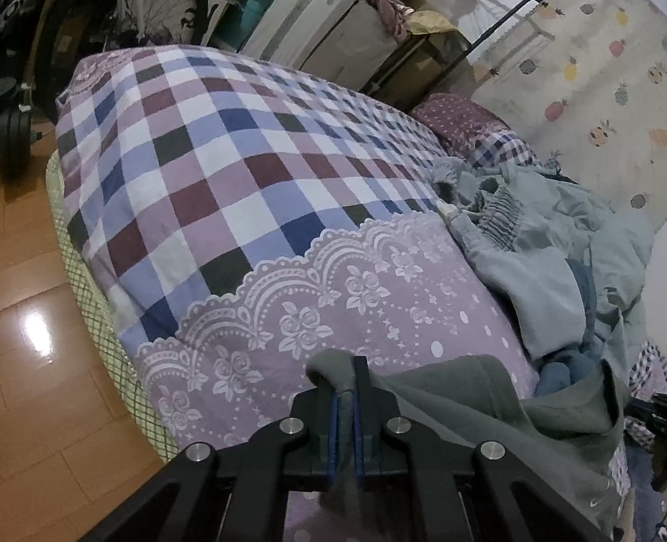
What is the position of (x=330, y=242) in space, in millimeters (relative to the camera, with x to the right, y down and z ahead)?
(-2, -16, 169)

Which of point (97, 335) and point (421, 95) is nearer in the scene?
point (97, 335)

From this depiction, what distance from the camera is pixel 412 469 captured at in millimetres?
61

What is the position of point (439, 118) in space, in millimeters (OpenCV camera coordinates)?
(313, -463, 786)

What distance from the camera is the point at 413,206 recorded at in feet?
0.88

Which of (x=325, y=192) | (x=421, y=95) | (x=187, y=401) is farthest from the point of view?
(x=421, y=95)

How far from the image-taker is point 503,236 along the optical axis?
0.34 metres

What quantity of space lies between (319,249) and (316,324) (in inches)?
1.63

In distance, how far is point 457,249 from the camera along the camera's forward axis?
0.28 m

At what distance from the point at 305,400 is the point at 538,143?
149.7cm

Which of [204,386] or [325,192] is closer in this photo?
[204,386]

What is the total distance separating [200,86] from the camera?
0.18 meters

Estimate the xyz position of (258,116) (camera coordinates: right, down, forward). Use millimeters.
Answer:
(-56, -115, 198)

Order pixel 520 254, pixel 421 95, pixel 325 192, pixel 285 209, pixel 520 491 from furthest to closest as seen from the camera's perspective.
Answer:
pixel 421 95
pixel 520 254
pixel 325 192
pixel 285 209
pixel 520 491

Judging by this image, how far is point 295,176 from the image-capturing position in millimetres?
183

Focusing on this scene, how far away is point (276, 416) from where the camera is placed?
0.428 ft

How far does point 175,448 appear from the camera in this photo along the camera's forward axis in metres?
0.13

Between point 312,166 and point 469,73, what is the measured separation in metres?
1.46

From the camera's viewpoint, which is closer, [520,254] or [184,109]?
[184,109]

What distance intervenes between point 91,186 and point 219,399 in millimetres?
168

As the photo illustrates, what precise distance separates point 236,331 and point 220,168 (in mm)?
97

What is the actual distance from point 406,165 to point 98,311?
34.8 cm

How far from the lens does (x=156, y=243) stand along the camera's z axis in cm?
14.1
